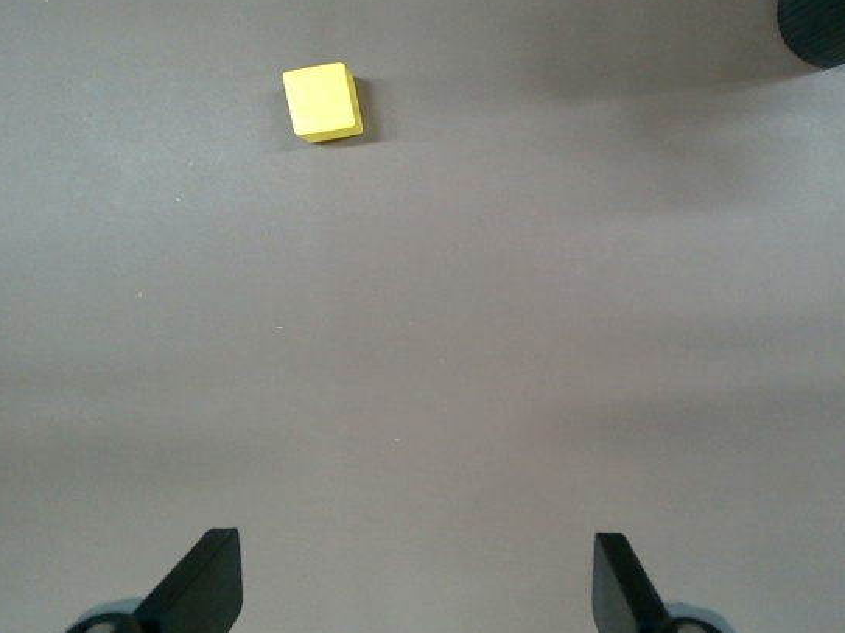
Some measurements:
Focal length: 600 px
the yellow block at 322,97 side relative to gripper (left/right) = left
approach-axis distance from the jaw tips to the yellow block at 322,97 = 0.33 meters
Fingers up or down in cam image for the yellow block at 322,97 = up
